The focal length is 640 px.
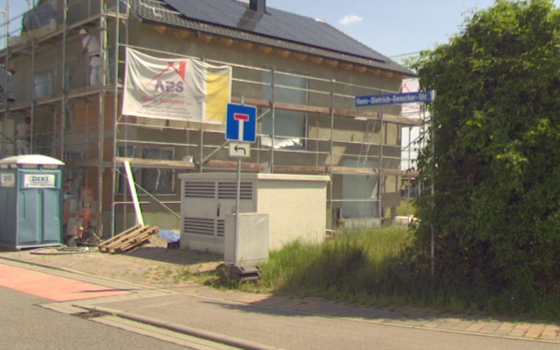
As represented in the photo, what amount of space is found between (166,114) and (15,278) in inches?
283

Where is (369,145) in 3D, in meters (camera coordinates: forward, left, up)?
(23.41, -3.31, 1.06)

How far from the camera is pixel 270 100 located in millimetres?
21436

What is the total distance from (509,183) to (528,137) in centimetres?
69

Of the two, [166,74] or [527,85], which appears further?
[166,74]

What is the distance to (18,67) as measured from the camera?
25973 mm

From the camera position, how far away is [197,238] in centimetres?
1472

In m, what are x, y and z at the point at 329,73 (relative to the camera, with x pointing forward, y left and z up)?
(23.22, -1.84, 3.59)

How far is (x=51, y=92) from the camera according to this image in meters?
23.4

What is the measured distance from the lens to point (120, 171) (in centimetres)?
1788

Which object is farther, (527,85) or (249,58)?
(249,58)

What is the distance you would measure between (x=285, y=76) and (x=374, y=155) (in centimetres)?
536

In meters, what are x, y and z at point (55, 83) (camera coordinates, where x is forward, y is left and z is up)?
(23.05, 7.69, 3.07)

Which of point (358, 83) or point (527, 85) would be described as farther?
point (358, 83)

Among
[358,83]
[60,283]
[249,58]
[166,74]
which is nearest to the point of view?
[60,283]

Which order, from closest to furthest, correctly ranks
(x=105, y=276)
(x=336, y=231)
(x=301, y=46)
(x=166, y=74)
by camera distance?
1. (x=105, y=276)
2. (x=336, y=231)
3. (x=166, y=74)
4. (x=301, y=46)

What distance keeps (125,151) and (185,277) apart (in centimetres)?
761

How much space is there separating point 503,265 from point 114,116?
1152cm

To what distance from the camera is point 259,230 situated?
39.1ft

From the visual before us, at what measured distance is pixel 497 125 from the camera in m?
8.35

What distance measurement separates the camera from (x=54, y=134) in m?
22.3

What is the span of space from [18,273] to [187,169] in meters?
6.48

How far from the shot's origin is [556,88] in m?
8.85
